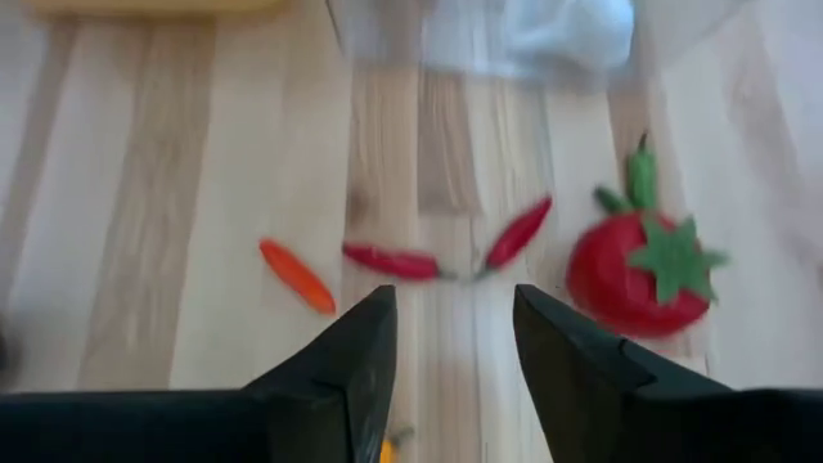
Horizontally in the camera view, the space between the orange chilli and the red tomato @ x=635, y=274 lies on which side of the red tomato @ x=635, y=274, right or left?
=> left
If someone at the camera is told to take the leftmost of the two, which do they pick, the orange chilli or the red tomato @ x=635, y=274?
=> the orange chilli
